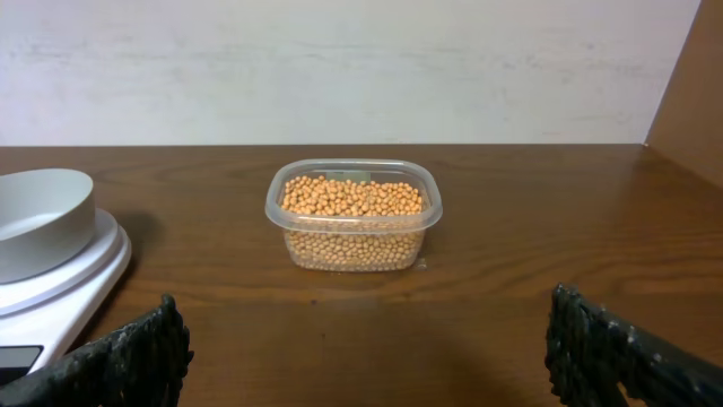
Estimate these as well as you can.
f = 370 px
Q1. In this picture, the scale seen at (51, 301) is left of the gripper or right?
A1. left

Q2. right of the claw: the bowl seen at (46, 196)?
A2. No.

Q3. Estimate how much forward motion is left before the fingertips draw level with the bowl seen at (46, 196). Report lengths in centimetres.
A3. 22.1

Q4. how much further does the gripper need to advance to be level with the scale
Report lengths in centimetres.
A4. 14.6

